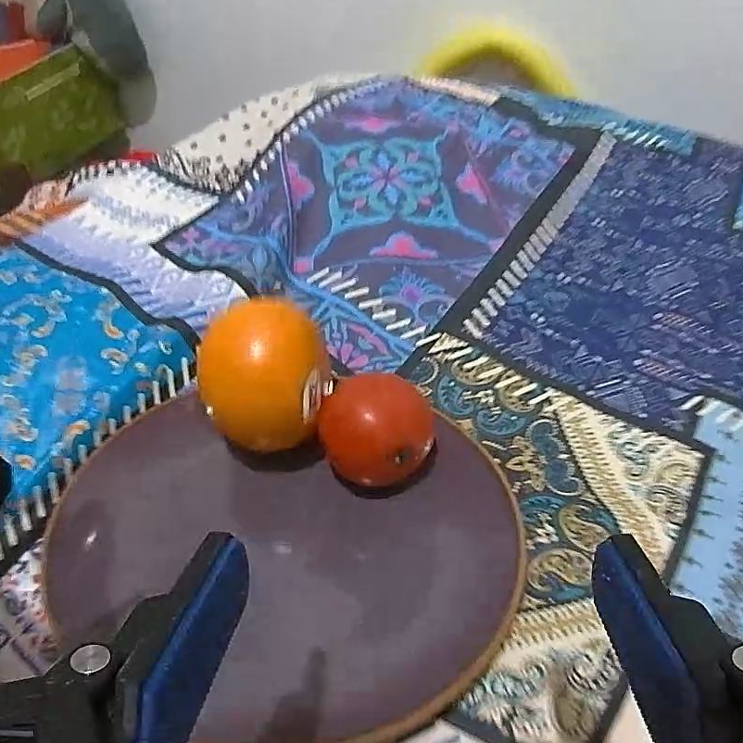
Operator: Would a person carrying the plate at (340, 621) over to the green bag at (7, 130) have to move it toward the right or the left side of the photo?
(A) left
(B) right
Robot: A
Operator: Does the tomato at (375, 431) have a width below 0.02 m?
(A) No
(B) Yes
Robot: A
Operator: In this photo, with respect to the tomato at (375, 431), does the green bag at (7, 130) appear left or right?
(A) right
(B) left
Robot: B
Operator: To reach where the green bag at (7, 130) sits, must the plate at (340, 621) move closer to the camera or farther from the camera?
(A) closer
(B) farther
Robot: B
Operator: In the image, should the plate at (340, 621) move up or down to reach the tomato at (375, 431)?
(A) up
(B) down
Robot: A
Operator: In the image, does the tomato at (375, 431) appear up or down from the green bag at (7, 130)?
(A) up
(B) down
Robot: B
Operator: Is the green bag at (7, 130) supposed to come closer to the camera or go farther from the camera to get to the tomato at (375, 431)?
(A) farther
(B) closer
Robot: B
